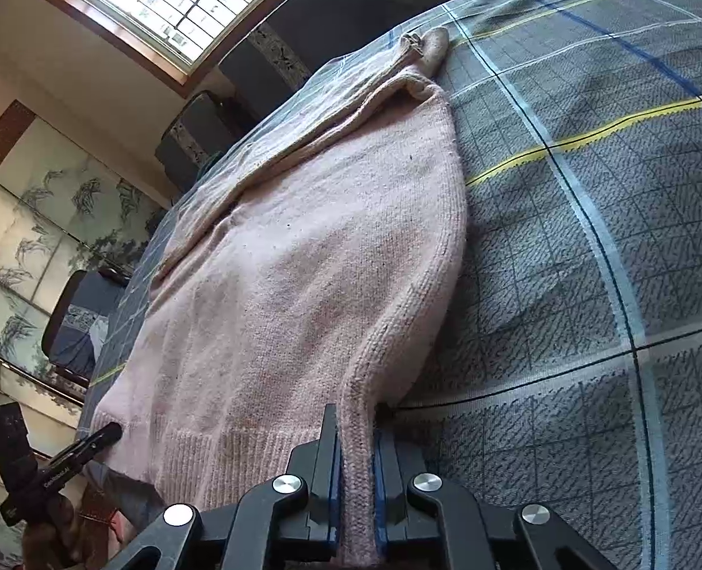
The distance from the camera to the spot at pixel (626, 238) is 92 millimeters.
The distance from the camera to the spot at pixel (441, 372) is 117 millimeters.
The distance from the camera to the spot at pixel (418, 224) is 146 millimeters.
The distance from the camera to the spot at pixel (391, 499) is 70 millimeters.
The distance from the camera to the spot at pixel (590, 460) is 69 millimeters.
